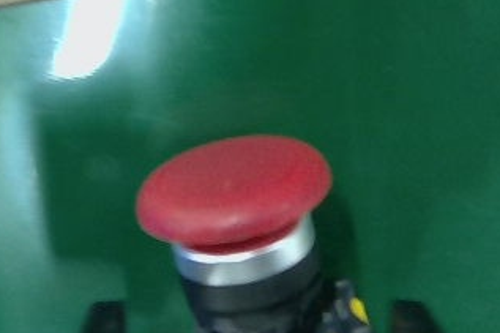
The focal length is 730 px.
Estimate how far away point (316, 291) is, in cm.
16.0
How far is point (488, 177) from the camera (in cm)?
16.7
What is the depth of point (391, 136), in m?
0.165
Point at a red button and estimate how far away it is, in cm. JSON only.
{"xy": [232, 194], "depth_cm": 15.1}
